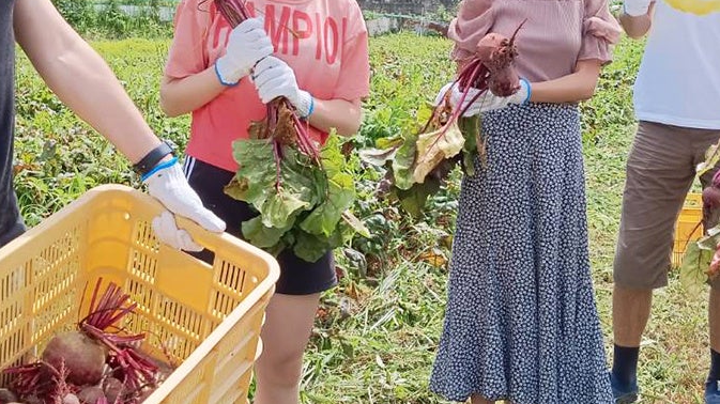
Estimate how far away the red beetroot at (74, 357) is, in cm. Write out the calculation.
Edges: (48, 341), (102, 377)
True span: about 13.7 cm
Apparent span = sqrt((102 - 48)^2 + (377 - 341)^2) = 65 px
Focal length: about 860 px
Distance from the camera = focal length * true span / apparent span = 860 * 13.7 / 65 = 181.3 cm
